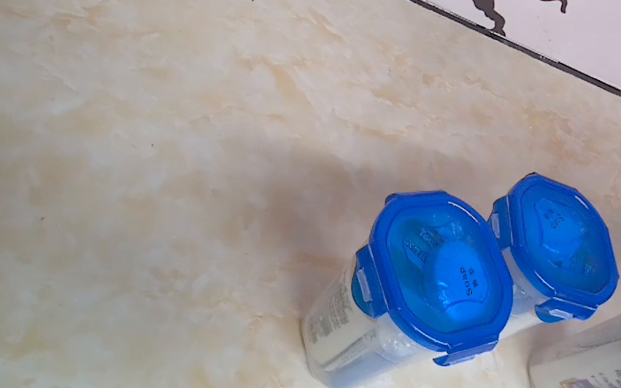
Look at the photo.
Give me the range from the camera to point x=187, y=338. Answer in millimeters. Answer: 329
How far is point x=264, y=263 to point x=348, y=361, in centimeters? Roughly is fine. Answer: 10
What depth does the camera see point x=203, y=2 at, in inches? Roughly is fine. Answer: 19
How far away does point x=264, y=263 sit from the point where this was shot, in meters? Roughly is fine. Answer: 0.37
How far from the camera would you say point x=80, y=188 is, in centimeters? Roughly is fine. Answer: 35
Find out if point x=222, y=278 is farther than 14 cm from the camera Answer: Yes.
